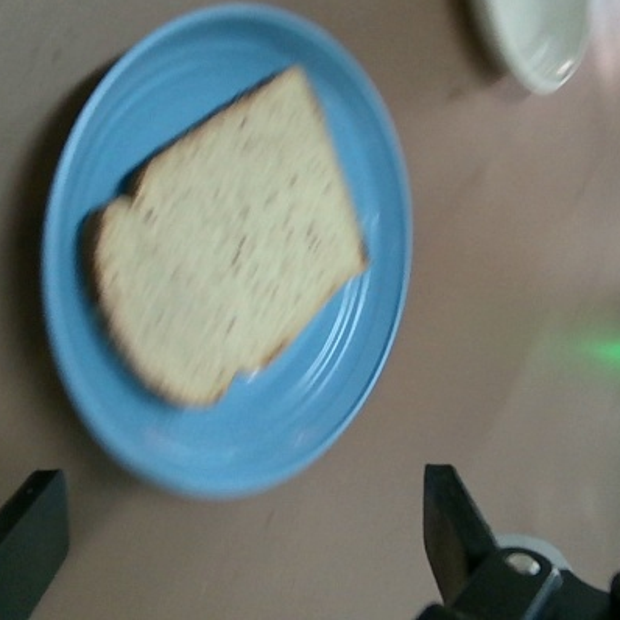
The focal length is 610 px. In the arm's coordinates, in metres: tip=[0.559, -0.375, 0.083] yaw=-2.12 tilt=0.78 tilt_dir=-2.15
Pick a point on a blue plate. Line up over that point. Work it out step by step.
Blue plate: at (279, 416)
Where the gripper would land: (110, 410)
Offset right in the image ≈ 0.090 m
Offset up in the image ≈ -0.030 m
Image right, in the arm's axes = (cos(yaw), sin(yaw)) = (cos(-2.12), sin(-2.12)) = (-0.522, -0.853)
Image up, in the arm's axes = (-sin(yaw), cos(yaw)) = (0.853, -0.522)
Move = offset right * image right + offset up * image up = 0.090 * (-0.522, -0.853) + (-0.030) * (0.853, -0.522) = (-0.073, -0.061) m
New position = tip + move = (0.559, -0.375) + (-0.073, -0.061) = (0.486, -0.436) m
Length of the move = sqrt((-0.073)^2 + (-0.061)^2) = 0.095 m
Lined up before the move (within 0.02 m)? 0.095 >= 0.02, so no
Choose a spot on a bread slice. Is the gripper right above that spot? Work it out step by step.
Bread slice: at (231, 239)
Where the gripper would land: (110, 410)
Offset right in the image ≈ 0.060 m
Offset up in the image ≈ 0.058 m
Image right, in the arm's axes = (cos(yaw), sin(yaw)) = (cos(-2.12), sin(-2.12)) = (-0.522, -0.853)
Image up, in the arm's axes = (-sin(yaw), cos(yaw)) = (0.853, -0.522)
Move = offset right * image right + offset up * image up = 0.060 * (-0.522, -0.853) + 0.058 * (0.853, -0.522) = (0.018, -0.081) m
New position = tip + move = (0.559, -0.375) + (0.018, -0.081) = (0.577, -0.456) m
Length of the move = sqrt(0.018^2 + (-0.081)^2) = 0.083 m
Lined up (within 0.02 m)? 0.083 >= 0.02, so no
